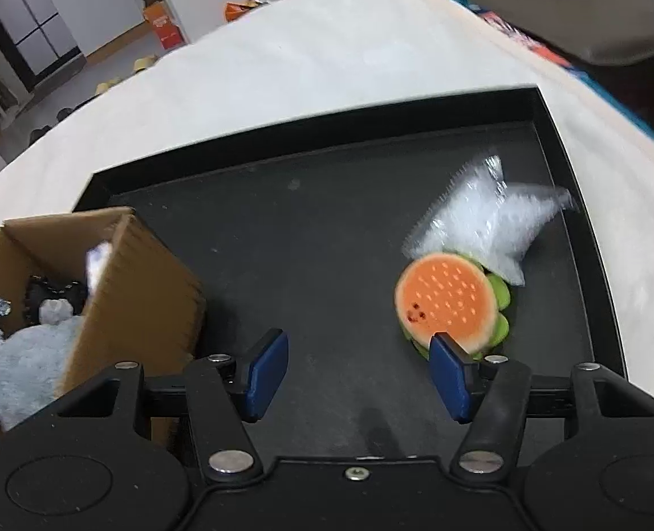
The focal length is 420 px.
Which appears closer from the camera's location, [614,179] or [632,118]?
[614,179]

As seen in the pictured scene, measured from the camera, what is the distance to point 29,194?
1.559ft

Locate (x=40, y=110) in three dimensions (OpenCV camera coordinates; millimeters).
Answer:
(-1799, -918, 2077)

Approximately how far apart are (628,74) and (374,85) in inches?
11.01

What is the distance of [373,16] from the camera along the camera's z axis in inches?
16.95

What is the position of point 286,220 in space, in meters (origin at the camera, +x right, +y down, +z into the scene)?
(-0.027, -0.030, 0.283)

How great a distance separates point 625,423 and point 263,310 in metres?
0.214

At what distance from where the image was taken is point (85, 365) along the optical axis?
15.7cm

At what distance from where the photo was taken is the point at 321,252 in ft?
0.856

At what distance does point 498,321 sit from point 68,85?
279.2 cm

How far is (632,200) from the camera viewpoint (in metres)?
0.204

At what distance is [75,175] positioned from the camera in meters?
0.450

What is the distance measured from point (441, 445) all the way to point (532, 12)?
0.499 metres

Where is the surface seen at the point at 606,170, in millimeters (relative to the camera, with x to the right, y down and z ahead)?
(174, -57, 219)

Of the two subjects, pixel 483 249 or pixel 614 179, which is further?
pixel 614 179

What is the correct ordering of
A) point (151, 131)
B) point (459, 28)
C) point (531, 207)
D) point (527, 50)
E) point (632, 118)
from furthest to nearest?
point (151, 131) → point (459, 28) → point (527, 50) → point (632, 118) → point (531, 207)

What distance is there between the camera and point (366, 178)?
28.0 cm

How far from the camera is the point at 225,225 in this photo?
30.0 centimetres

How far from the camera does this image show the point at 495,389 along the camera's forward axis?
7.9 cm

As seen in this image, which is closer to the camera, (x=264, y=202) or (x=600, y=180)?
(x=600, y=180)

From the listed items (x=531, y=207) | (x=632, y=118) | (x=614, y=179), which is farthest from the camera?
(x=632, y=118)

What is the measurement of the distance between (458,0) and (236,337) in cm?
41.0

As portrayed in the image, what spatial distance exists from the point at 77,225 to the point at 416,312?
0.618 ft
